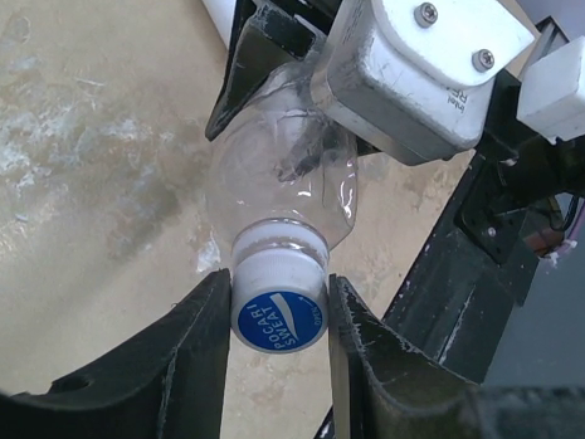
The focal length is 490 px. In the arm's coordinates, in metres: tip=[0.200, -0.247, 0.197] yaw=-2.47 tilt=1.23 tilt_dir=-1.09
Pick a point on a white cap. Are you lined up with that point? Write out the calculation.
White cap: pixel (278, 281)
Going straight down, the gripper lands at: (277, 281)
Offset right in the picture ≈ -0.003 m
Offset up in the picture ≈ -0.001 m
Picture right, in the arm's axes = (cos(yaw), sin(yaw)) = (cos(-2.47), sin(-2.47)) = (-0.783, -0.622)
Picture up, in the arm's axes = (-sin(yaw), cos(yaw)) = (0.622, -0.783)
Move = offset right * picture right + offset up * picture up = -0.003 * (-0.783, -0.622) + (-0.001) * (0.622, -0.783) = (0.002, 0.003) m
Goal = tip + move = (0.200, -0.247) + (0.002, 0.003) = (0.202, -0.244) m
Length of the move = sqrt(0.002^2 + 0.003^2) = 0.004 m
Lined up (within 0.02 m)? 0.004 < 0.02, so yes
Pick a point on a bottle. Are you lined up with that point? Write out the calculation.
Bottle: pixel (281, 189)
Going straight down, the gripper lands at: (277, 281)
Offset right in the picture ≈ 0.005 m
Offset up in the picture ≈ 0.033 m
Picture right, in the arm's axes = (cos(yaw), sin(yaw)) = (cos(-2.47), sin(-2.47)) = (-0.783, -0.622)
Picture up, in the arm's axes = (-sin(yaw), cos(yaw)) = (0.622, -0.783)
Move = offset right * picture right + offset up * picture up = 0.005 * (-0.783, -0.622) + 0.033 * (0.622, -0.783) = (0.017, -0.029) m
Goal = tip + move = (0.200, -0.247) + (0.017, -0.029) = (0.217, -0.276) m
Length of the move = sqrt(0.017^2 + (-0.029)^2) = 0.034 m
Lined up (within 0.02 m)? 0.034 >= 0.02, so no
